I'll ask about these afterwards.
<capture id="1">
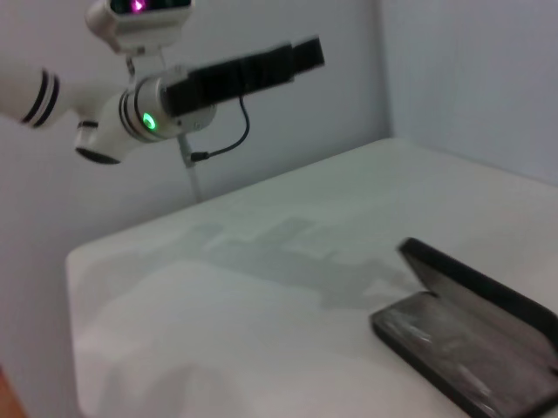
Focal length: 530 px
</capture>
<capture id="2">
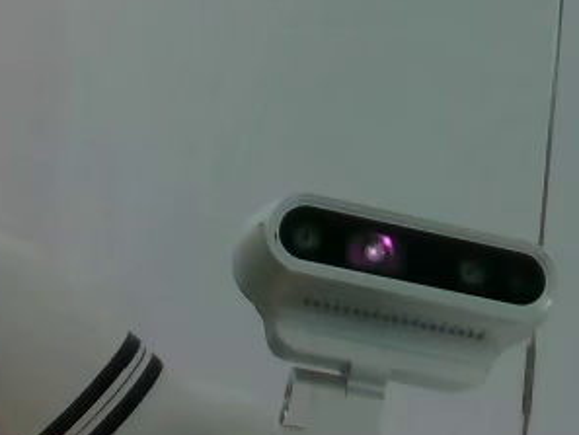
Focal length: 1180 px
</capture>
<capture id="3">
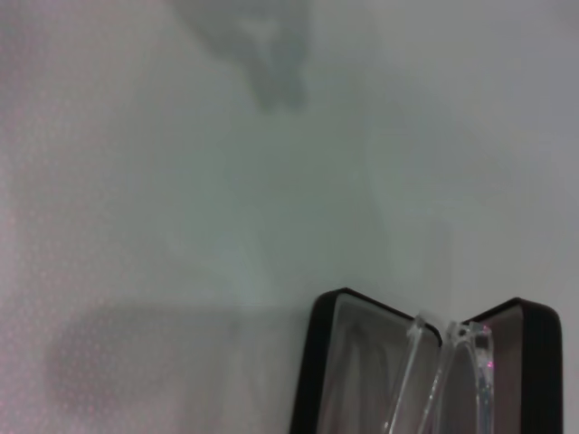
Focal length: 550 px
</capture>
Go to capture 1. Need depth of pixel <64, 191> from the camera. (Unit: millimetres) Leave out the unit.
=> 830
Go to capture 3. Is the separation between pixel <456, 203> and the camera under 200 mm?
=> no
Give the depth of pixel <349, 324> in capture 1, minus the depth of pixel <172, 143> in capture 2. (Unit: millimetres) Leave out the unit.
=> -299
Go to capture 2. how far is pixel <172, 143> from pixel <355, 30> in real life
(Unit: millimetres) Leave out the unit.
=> 142
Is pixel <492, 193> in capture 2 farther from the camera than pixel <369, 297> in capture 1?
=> yes
